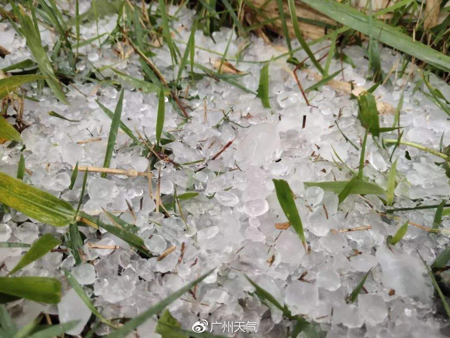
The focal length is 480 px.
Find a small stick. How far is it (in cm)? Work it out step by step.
Pixel: (112, 170)
Endpoints: (72, 168), (152, 175)
Apparent size = sqrt((152 - 72)^2 + (175 - 168)^2) = 80 px
True size ≈ 5.4 cm
Depth = focal length * true size / apparent size = 480 * 5.4 / 80 = 32.4 cm
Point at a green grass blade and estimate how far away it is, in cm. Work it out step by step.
Pixel: (41, 54)
Endpoints: (21, 9), (65, 103)
Apparent size = sqrt((65 - 21)^2 + (103 - 9)^2) = 104 px
True size ≈ 7.7 cm
Depth = focal length * true size / apparent size = 480 * 7.7 / 104 = 35.5 cm
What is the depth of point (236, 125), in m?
0.375
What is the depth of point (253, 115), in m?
0.381
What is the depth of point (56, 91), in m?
0.363
